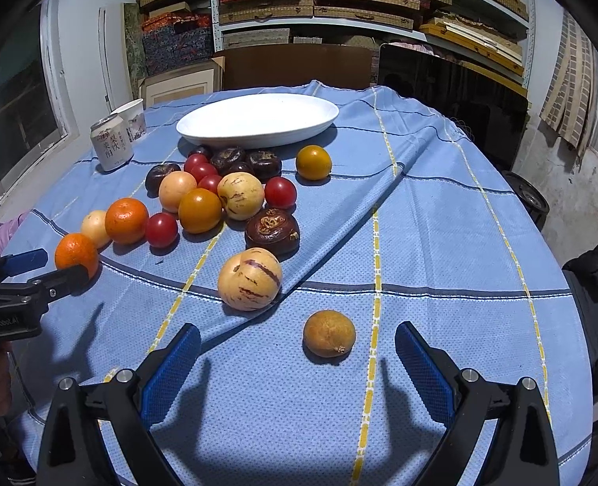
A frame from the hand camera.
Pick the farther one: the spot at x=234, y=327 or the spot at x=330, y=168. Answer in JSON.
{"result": "spot at x=330, y=168"}
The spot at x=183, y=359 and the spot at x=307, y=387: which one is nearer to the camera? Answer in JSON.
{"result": "spot at x=183, y=359"}
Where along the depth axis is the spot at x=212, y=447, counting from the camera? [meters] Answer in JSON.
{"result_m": 0.090}
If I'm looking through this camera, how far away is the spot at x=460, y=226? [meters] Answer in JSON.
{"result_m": 0.206}
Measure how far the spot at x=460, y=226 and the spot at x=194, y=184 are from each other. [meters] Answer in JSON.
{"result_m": 0.265}
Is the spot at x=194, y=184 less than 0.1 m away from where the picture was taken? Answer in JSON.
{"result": false}
